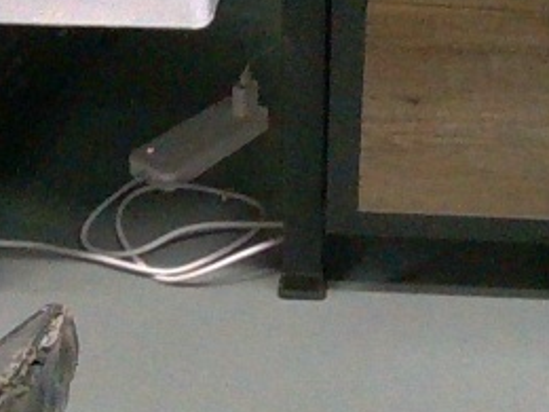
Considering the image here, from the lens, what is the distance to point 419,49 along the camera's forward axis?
2.351ft

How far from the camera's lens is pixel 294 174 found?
0.803 metres

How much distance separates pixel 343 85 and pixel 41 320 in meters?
0.650

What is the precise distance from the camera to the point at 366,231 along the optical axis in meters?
0.839

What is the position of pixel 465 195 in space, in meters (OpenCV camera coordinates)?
(0.182, -0.010, 0.791)

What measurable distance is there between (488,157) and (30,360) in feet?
2.341

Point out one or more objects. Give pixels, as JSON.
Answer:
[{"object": "power strip", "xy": [197, 138]}]

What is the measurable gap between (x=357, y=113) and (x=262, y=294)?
254 mm

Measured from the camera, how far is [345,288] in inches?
35.48

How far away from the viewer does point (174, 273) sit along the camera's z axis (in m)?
0.933

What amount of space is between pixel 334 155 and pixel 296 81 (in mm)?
82

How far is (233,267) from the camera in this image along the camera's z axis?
93.6cm

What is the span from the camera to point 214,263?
0.941 meters

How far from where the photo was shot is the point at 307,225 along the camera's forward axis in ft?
2.775

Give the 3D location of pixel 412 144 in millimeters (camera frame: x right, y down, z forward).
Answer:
(128, -57, 768)
